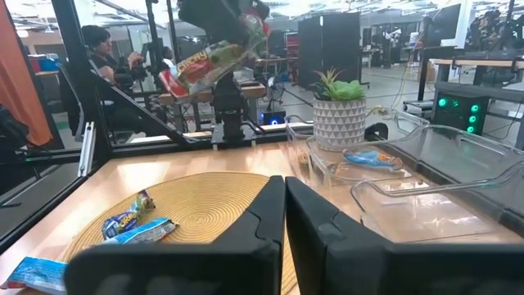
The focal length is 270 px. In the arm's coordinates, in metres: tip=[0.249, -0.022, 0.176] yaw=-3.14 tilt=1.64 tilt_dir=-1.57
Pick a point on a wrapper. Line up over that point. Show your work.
Wrapper: at (123, 222)
Spot straight below the gripper: below the image
Offset right in the image ~ -0.214 m
Offset up in the image ~ 0.221 m
Image right, in the arm's axes = (cos(yaw), sin(yaw)) = (cos(-3.14), sin(-3.14)) = (-1.000, -0.002)
Image up, in the arm's axes = (-sin(yaw), cos(yaw)) = (0.002, -1.000)
Move = offset right * image right + offset up * image up = -0.214 * (-1.000, -0.002) + 0.221 * (0.002, -1.000) = (0.214, -0.221) m
New position = tip + move = (0.249, -0.022) + (0.214, -0.221) = (0.463, -0.243) m
Distance to move = sqrt(0.214**2 + (-0.221)**2) = 0.308 m
Lined up before moving (within 0.02 m)? 0.308 >= 0.02, so no
